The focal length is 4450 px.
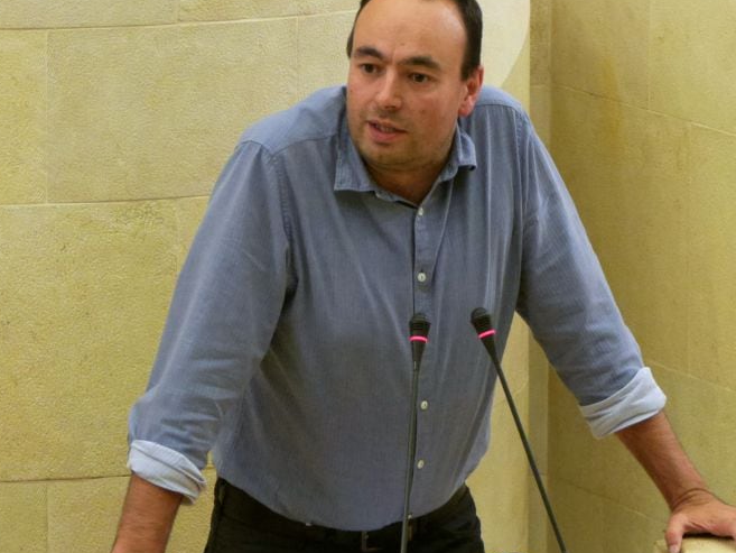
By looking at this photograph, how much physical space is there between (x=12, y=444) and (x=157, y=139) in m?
0.94

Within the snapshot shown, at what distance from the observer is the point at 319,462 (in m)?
8.95

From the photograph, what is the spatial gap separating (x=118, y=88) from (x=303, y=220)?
3268 millimetres

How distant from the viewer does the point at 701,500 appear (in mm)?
8596

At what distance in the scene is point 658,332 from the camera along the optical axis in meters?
13.8

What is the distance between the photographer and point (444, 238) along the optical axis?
877cm

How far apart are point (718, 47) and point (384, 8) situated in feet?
14.4

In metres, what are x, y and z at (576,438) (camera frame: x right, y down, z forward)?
(0.69, 0.54, 14.79)

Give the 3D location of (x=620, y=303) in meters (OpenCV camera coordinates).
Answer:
(0.80, 0.09, 14.16)

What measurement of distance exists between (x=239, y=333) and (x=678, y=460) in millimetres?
1115

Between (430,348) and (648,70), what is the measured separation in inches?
189

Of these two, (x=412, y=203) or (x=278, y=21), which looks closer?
(x=412, y=203)

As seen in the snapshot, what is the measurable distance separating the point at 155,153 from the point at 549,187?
119 inches

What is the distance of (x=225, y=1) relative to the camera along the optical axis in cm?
1179

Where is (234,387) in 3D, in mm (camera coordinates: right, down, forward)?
(-246, 205, 8224)

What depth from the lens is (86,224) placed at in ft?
39.0

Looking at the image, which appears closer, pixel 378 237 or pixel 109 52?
pixel 378 237

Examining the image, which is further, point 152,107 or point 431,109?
point 152,107

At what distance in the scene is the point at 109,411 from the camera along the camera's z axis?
39.9ft

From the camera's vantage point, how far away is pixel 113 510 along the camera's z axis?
485 inches

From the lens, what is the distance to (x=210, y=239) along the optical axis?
8301mm
